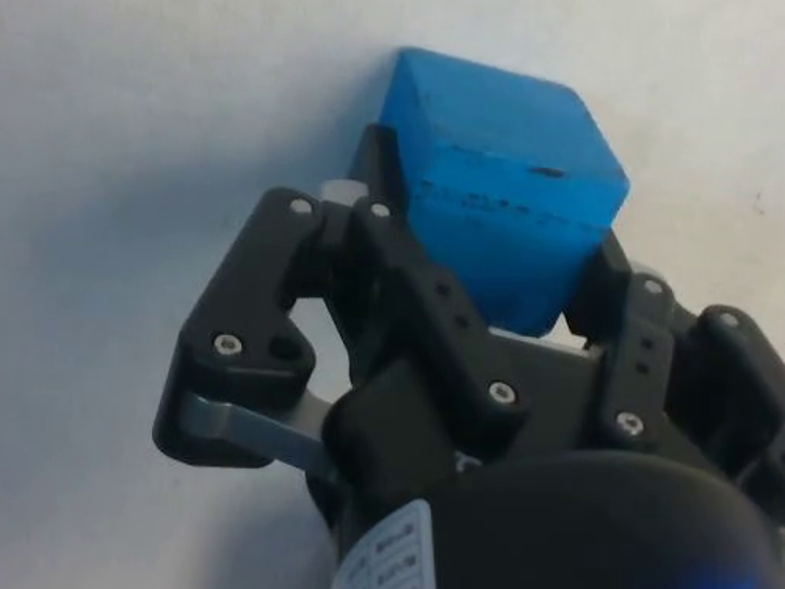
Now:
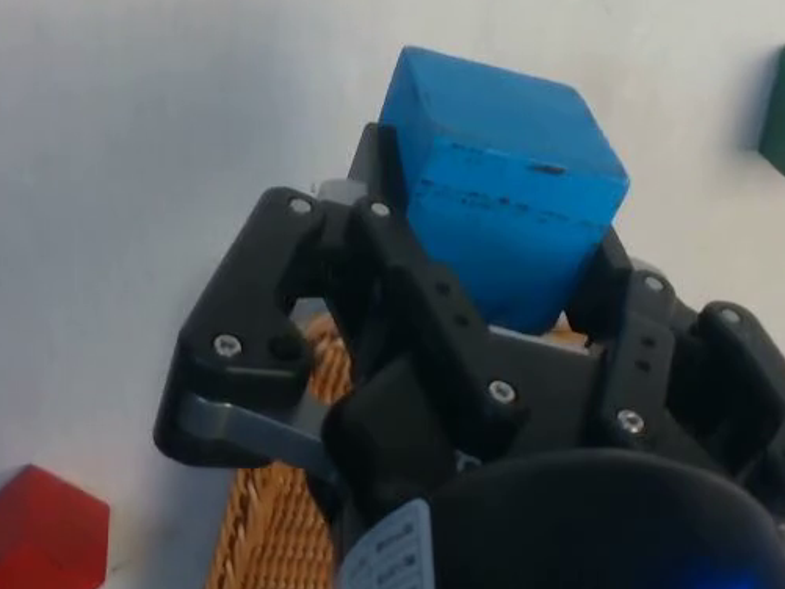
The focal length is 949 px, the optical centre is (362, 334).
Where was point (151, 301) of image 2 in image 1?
[176, 507]
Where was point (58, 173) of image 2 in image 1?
[70, 386]
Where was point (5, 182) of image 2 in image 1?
[5, 397]
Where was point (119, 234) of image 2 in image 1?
[142, 444]
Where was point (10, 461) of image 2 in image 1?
out of view
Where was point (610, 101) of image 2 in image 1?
[747, 306]
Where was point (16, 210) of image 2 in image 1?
[17, 424]
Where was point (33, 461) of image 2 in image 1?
out of view
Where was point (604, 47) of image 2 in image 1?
[749, 253]
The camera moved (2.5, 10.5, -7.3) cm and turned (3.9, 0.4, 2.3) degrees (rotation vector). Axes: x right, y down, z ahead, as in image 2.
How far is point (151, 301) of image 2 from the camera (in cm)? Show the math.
Same point in image 1: (176, 507)
Lens distortion: small
Without the rotation = (176, 507) rotated by (-3.9, -0.4, -2.3) degrees = (175, 583)
Shift in y = 583 − 301 = 282 px
Pixels from centre = 583 − 334 = 249 px
Depth = (focal length × move down − pixels from centre × move ahead) ÷ shift = (949 × 10.5 − 249 × (-7.3)) ÷ 282 = (9964.5 − (-1817.7)) ÷ 282 = 11782.2 ÷ 282 = 41.8 cm
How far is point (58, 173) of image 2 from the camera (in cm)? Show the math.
Same point in image 1: (70, 386)
Lens distortion: small
Without the rotation = (70, 386) rotated by (-3.9, -0.4, -2.3) degrees = (64, 463)
Shift in y = 463 − 173 = 290 px
Pixels from centre = 463 − 334 = 129 px
Depth = (focal length × move down − pixels from centre × move ahead) ÷ shift = (949 × 10.5 − 129 × (-7.3)) ÷ 290 = (9964.5 − (-941.7)) ÷ 290 = 10906.2 ÷ 290 = 37.6 cm
